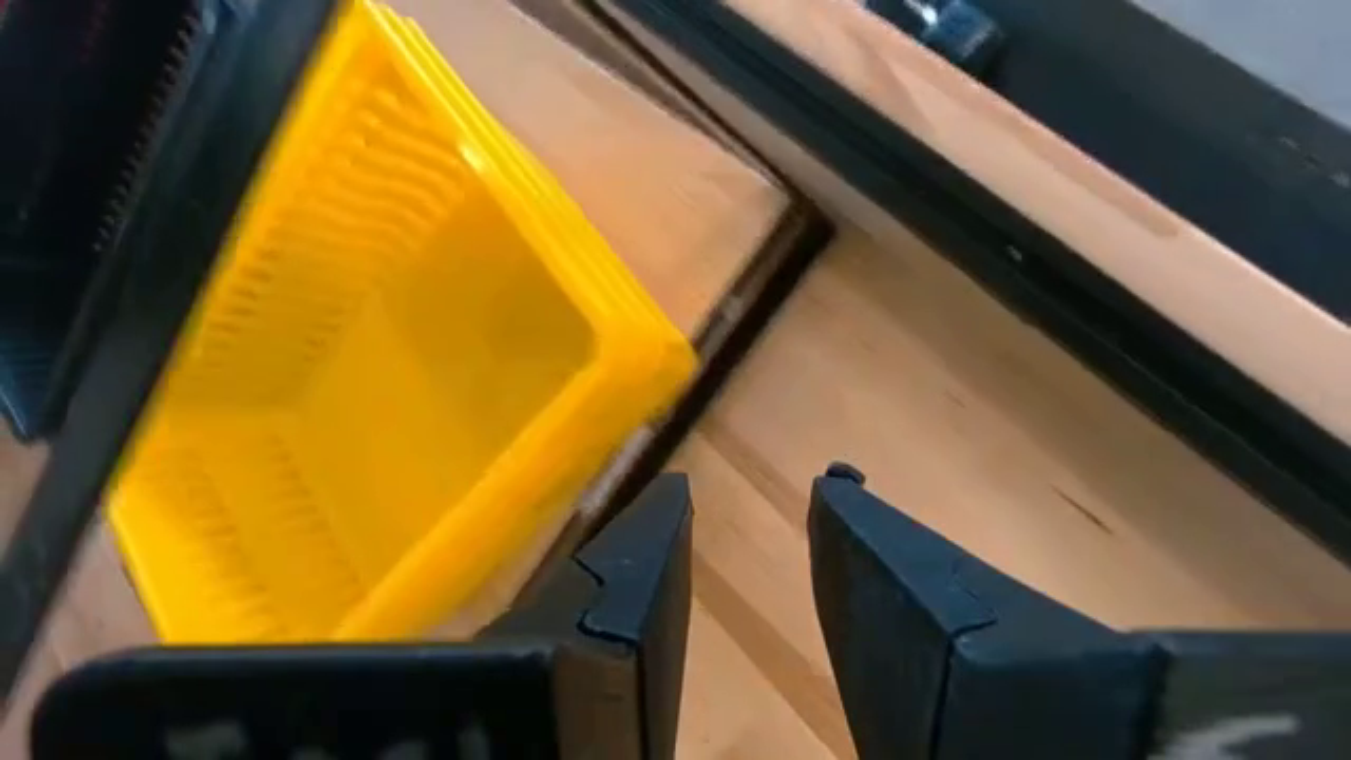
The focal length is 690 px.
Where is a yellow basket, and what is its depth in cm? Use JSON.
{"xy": [326, 507], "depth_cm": 23.0}
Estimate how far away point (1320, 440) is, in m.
0.16
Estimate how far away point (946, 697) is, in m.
0.06
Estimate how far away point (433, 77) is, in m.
0.17
